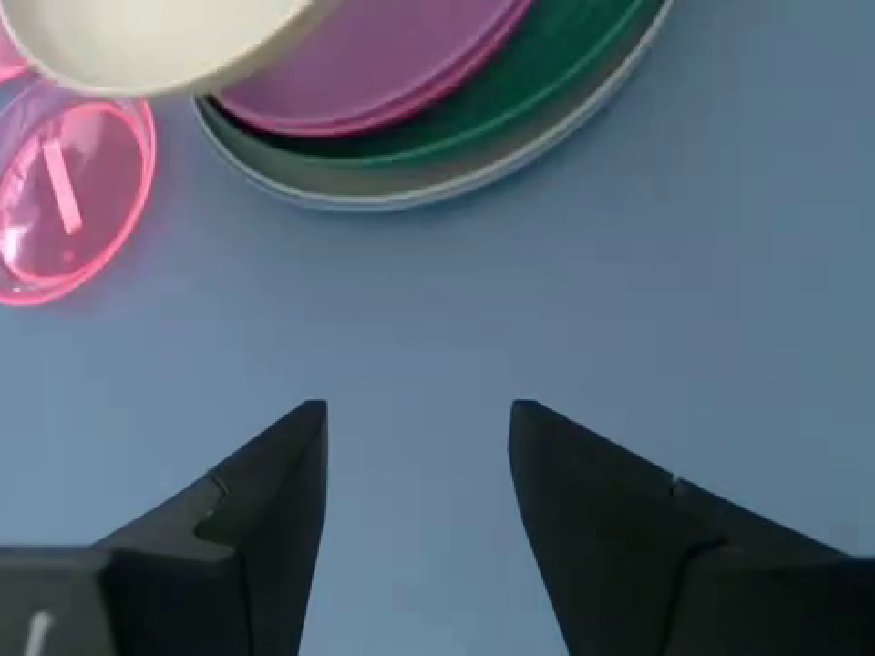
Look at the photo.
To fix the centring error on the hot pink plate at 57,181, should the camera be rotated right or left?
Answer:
left
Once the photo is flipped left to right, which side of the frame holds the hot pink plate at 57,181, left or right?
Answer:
right
